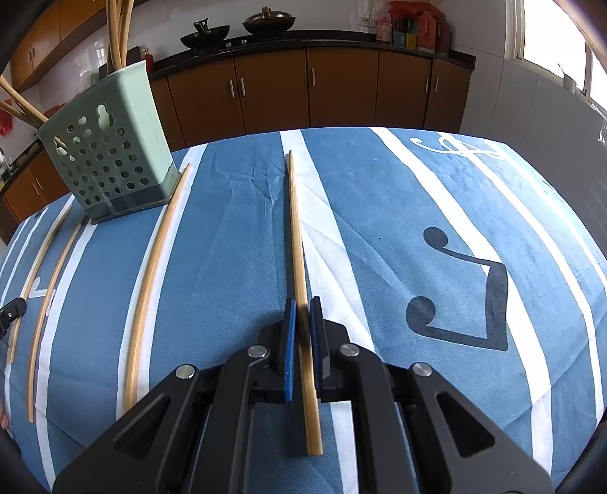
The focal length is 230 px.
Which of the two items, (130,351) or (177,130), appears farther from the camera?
(177,130)

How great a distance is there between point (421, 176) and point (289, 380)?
237 mm

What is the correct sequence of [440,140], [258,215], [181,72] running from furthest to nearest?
[181,72], [440,140], [258,215]

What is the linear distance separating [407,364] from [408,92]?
5.148 ft

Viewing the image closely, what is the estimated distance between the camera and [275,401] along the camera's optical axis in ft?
0.21

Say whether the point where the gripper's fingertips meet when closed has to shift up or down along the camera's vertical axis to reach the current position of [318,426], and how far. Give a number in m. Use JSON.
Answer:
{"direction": "down", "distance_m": 0.050}

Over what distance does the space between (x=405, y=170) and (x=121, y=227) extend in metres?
0.31

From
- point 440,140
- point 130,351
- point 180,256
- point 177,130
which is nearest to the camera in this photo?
point 130,351

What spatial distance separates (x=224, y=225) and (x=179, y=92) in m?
1.28

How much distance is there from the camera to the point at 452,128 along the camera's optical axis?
132.8cm

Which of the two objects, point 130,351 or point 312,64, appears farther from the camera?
point 312,64

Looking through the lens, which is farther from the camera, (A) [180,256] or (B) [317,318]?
(A) [180,256]

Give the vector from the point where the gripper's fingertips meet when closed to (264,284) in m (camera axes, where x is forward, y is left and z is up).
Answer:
(0.015, 0.025, 0.013)

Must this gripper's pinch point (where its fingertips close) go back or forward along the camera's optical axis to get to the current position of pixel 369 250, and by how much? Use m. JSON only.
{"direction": "forward", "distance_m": 0.030}

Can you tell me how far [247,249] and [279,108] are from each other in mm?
1265

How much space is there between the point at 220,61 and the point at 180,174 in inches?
44.33

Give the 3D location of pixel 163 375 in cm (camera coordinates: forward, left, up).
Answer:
(10.4, 8.2, -7.5)

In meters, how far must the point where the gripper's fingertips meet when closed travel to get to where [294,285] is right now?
0.02

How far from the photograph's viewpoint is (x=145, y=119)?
15.2cm

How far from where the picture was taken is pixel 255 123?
47.28 inches

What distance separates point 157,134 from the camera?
0.18 meters

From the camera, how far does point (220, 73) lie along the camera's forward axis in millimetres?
927

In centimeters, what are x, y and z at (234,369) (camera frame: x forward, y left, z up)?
(6.5, 2.2, -3.9)

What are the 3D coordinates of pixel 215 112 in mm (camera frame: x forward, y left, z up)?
(1097, 496, 754)

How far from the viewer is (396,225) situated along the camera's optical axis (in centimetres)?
17.5

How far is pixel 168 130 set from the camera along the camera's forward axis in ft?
3.59

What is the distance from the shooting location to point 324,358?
75 mm
